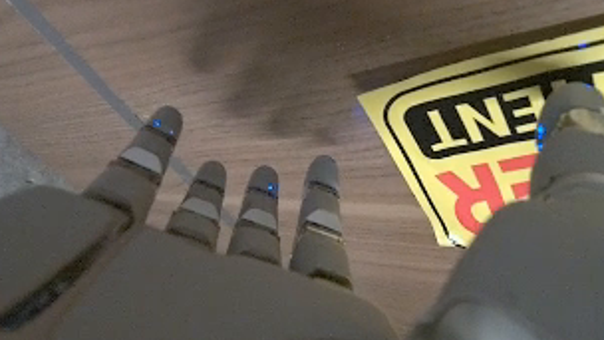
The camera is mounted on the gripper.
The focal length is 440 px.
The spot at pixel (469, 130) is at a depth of 6.7 inches.
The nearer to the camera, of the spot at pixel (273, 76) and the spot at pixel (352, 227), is the spot at pixel (273, 76).
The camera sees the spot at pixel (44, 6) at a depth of 9.5 inches.
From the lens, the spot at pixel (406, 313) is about 14.3 inches away.
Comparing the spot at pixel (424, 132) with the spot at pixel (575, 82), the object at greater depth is the spot at pixel (424, 132).
